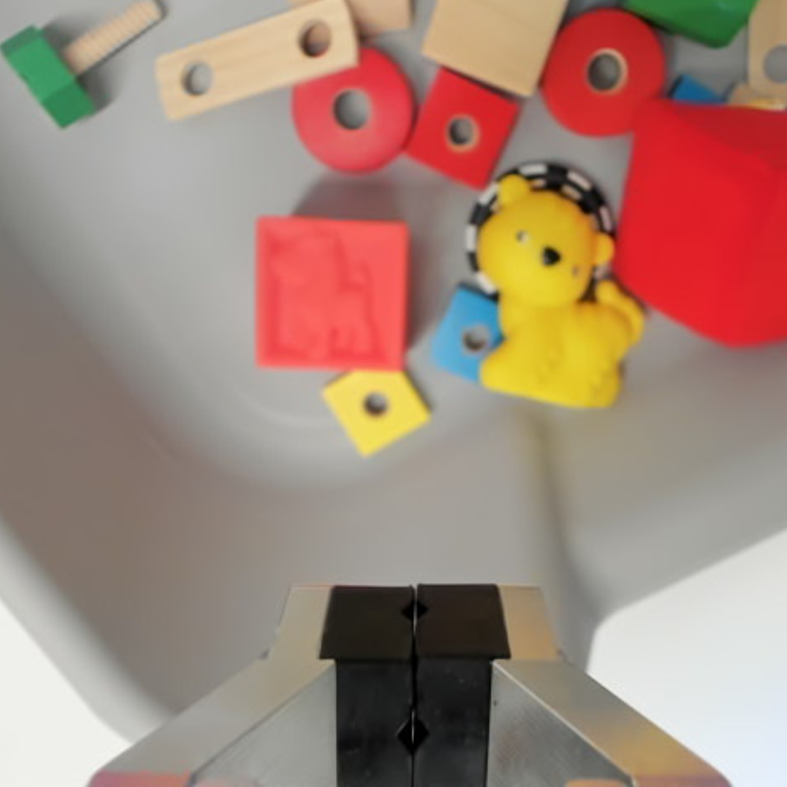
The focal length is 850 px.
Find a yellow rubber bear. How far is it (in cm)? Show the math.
Position in the image: (557, 300)
Edges: (560, 195), (560, 404)
Apparent size = 404 - 195 = 209 px
Real size ≈ 8.2 cm
Depth = focal length · real size / apparent size = 850 · 8.2 / 209 = 33.3 cm
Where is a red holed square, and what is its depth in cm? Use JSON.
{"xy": [463, 128], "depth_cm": 34.5}
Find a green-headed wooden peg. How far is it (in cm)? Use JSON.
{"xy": [68, 59], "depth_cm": 32.3}
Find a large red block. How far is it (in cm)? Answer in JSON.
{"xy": [755, 216], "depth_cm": 28.3}
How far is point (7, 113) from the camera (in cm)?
34.1
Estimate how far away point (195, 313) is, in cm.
36.8
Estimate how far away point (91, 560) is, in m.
0.30
